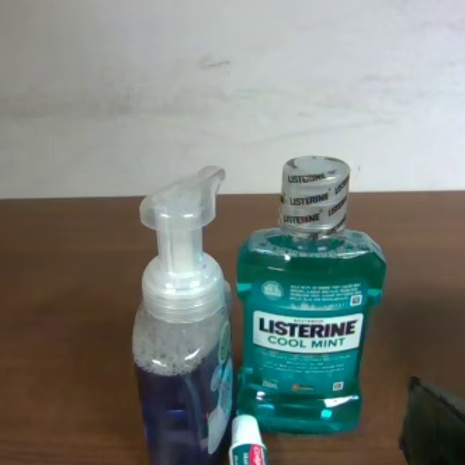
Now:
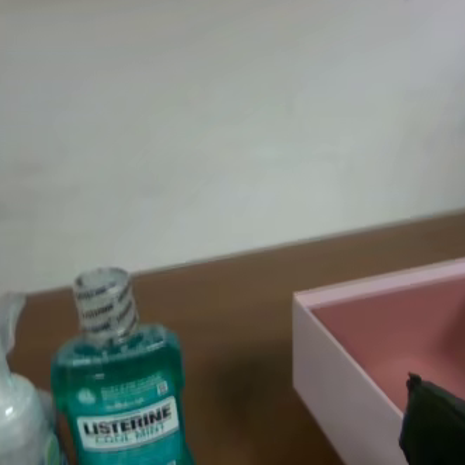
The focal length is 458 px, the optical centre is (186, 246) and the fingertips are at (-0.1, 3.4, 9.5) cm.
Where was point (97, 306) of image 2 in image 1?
[309, 195]
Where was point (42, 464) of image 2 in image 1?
[218, 345]
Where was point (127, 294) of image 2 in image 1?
[343, 188]
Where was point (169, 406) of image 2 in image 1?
[355, 323]
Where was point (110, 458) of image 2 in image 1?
[277, 360]
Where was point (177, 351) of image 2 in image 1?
[382, 265]
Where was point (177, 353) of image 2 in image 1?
[382, 267]
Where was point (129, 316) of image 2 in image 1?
[340, 214]
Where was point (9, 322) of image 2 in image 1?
[211, 195]
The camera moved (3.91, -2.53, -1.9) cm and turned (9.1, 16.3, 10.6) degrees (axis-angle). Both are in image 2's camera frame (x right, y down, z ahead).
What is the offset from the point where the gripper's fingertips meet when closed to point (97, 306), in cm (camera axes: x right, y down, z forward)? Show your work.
Match in image 1: (309, 195)
Lens distortion: small
Corrected for the turn = (309, 195) rotated by (-9.1, -16.3, -10.6) degrees = (172, 259)
Parallax in x = 172 - 97 = 75 px
Pixels from centre = 172 - 186 = -14 px
Depth = (focal length × move right - pixels from centre × move ahead) / parallax = (458 × 3.91 - (-14) × (-1.9)) / 75 = (1790.78 - 26.6) / 75 = 1764.18 / 75 = 23.5 cm
Right of the camera = (x - centre x) × depth / focal length = (97 - 186) × 23.5 / 458 = -4.6 cm
Down from the camera = (y - centre y) × depth / focal length = (306 - 246) × 23.5 / 458 = 3.1 cm
Offset = (right, down, depth) - fingertips = (-4.6, 3.1, 23.5) - (-0.1, 3.4, 9.5) = (-4.5, -0.3, 14.0) cm
Between the fingers? no
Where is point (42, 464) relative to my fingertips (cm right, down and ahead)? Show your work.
Match in image 1: (218, 345)
Lens distortion: small
Corrected for the turn = (218, 345) rotated by (-9.1, -16.3, -10.6) degrees = (111, 431)
Parallax in x = 111 - 42 = 69 px
Pixels from centre = 111 - 186 = -75 px
Depth = (focal length × move right - pixels from centre × move ahead) / parallax = (458 × 3.91 - (-75) × (-1.9)) / 69 = (1790.78 - 142.5) / 69 = 1648.28 / 69 = 23.9 cm
Right of the camera ≈ -7.6 cm
Down from the camera ≈ 11.5 cm
Offset = (right, down, depth) - fingertips = (-7.6, 11.5, 23.9) - (-0.1, 3.4, 9.5) = (-7.5, 8.1, 14.4) cm
Between the fingers? no
